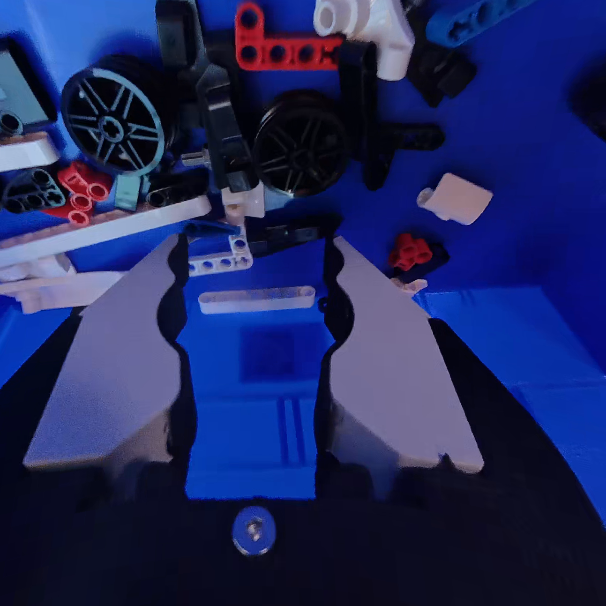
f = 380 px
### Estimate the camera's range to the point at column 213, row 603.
The camera is separated from the point at column 213, row 603 by 46 mm.

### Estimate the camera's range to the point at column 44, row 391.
The camera is separated from the point at column 44, row 391 by 69 mm.

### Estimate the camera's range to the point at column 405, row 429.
The camera is separated from the point at column 405, row 429 by 72 mm.

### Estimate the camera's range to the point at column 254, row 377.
The camera is separated from the point at column 254, row 377 by 166 mm.

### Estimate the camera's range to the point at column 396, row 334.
The camera is separated from the point at column 396, row 334 by 92 mm.

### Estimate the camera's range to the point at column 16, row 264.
The camera is separated from the point at column 16, row 264 by 141 mm.

